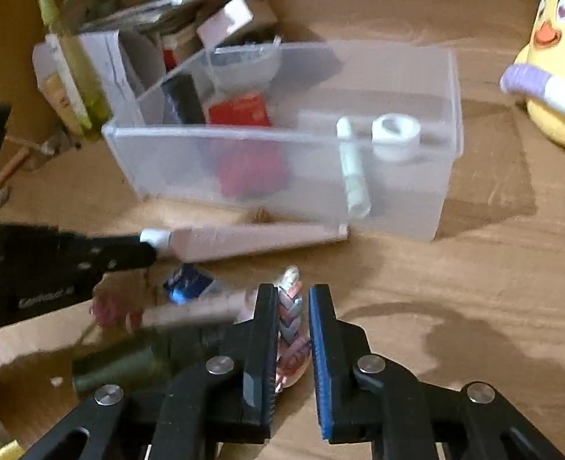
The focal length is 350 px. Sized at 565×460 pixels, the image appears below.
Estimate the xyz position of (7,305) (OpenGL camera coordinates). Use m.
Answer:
(-0.125, -0.037, -0.123)

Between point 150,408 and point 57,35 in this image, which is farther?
point 57,35

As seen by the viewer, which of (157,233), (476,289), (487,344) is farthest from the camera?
(157,233)

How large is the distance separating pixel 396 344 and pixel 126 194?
10.70 inches

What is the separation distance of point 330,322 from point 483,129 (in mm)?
290

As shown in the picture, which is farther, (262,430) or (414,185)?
(414,185)

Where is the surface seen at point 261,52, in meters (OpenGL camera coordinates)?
(-0.022, 0.177, -0.324)

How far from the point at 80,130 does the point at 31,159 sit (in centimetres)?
10.3

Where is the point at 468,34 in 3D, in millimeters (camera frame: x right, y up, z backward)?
(214, 220, -320)

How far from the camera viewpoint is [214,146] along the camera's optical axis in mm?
226

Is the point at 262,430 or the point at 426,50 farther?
the point at 426,50

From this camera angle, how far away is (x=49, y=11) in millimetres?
294

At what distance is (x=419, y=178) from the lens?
18.5 centimetres

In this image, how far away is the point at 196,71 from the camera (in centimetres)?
33.8

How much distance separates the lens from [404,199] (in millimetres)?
202

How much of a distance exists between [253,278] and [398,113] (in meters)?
0.214

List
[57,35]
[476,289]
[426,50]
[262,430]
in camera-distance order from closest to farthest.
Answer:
[262,430] → [476,289] → [426,50] → [57,35]

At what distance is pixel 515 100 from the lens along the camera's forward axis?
0.318 m

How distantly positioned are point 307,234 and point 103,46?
321 mm

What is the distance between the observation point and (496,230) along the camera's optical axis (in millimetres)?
212

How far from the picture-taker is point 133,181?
29.5 centimetres

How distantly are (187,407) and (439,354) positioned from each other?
0.149m

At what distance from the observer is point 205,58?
34.6cm
